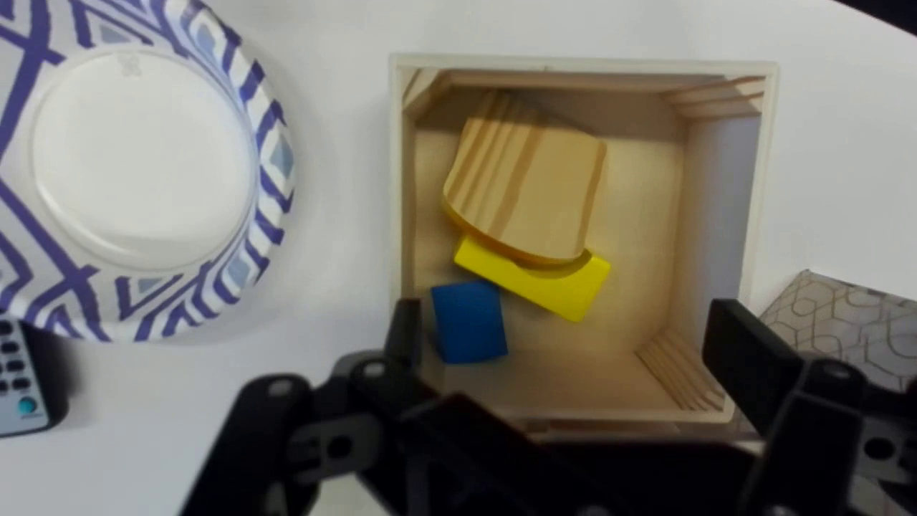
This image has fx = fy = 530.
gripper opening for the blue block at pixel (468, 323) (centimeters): 3
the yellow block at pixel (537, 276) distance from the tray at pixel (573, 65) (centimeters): 8
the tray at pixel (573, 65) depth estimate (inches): 7
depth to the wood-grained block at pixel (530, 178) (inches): 8
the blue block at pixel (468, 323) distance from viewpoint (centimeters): 23
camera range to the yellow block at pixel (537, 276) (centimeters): 22
